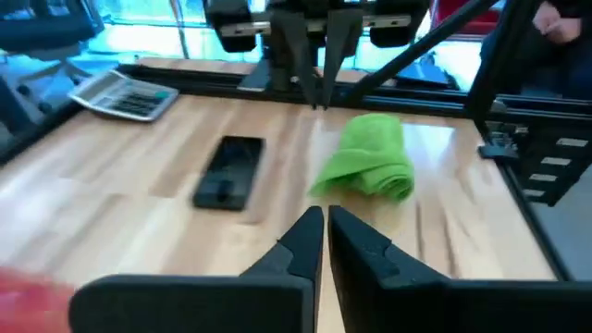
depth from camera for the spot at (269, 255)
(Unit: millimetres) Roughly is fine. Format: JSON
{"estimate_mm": 68}
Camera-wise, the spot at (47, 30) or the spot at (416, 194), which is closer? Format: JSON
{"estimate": "spot at (416, 194)"}
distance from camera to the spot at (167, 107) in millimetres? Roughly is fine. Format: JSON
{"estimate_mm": 596}
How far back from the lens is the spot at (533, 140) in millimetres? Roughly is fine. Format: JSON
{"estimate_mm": 567}
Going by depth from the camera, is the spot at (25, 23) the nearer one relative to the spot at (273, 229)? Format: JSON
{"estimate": false}
